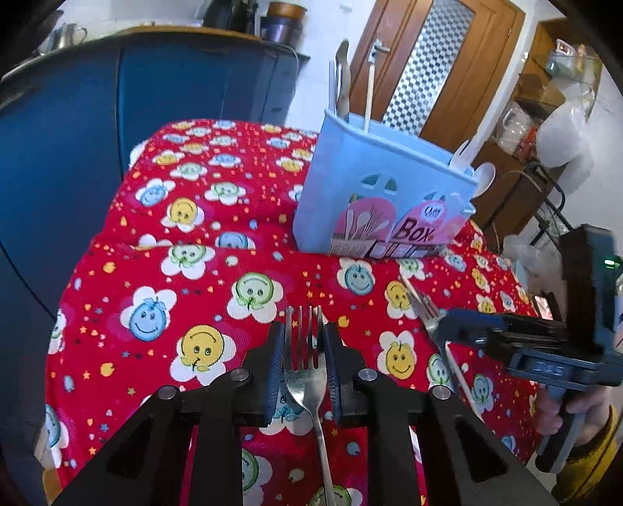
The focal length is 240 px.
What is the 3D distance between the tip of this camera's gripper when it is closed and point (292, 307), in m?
0.032

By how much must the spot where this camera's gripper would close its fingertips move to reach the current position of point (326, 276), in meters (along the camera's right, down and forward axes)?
(0.016, -0.027, 0.057)

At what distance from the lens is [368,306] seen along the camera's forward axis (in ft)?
0.594

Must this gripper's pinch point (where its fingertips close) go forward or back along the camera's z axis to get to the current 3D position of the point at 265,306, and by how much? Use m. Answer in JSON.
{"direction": "forward", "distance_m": 0.025}

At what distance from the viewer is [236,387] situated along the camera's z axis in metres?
0.072

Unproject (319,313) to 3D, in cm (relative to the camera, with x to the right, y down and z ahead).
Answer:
(0.9, 3.1, 16.0)

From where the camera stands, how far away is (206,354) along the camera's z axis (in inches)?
4.86

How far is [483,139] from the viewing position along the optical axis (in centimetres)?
100.4

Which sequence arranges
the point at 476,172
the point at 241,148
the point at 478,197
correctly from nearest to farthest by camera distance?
the point at 476,172 → the point at 241,148 → the point at 478,197

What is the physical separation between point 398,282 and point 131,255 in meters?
0.223

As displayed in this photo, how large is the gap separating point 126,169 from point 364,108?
133.2 centimetres

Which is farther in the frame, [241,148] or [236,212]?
[241,148]

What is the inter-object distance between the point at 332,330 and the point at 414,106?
1.555 m

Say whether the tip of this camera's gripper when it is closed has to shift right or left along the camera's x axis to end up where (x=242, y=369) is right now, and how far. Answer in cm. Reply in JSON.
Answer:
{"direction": "left", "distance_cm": 2.3}

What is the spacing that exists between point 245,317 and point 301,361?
0.145ft

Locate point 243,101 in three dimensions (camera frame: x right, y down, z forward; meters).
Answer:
(-0.271, -0.720, 0.843)

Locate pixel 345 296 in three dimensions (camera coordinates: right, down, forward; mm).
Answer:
(30, 23, 181)

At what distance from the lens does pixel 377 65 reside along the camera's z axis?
99.7 cm

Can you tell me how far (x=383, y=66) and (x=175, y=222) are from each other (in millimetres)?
1505

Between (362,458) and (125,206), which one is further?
(125,206)

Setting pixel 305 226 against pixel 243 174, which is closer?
pixel 305 226

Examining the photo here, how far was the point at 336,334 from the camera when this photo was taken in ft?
0.357

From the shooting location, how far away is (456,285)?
0.763 ft

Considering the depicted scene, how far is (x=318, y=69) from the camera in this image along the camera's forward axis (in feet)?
3.642

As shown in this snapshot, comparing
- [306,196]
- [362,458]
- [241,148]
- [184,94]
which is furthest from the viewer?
[184,94]

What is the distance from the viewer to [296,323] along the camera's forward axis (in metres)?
0.153

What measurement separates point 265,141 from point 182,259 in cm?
26.1
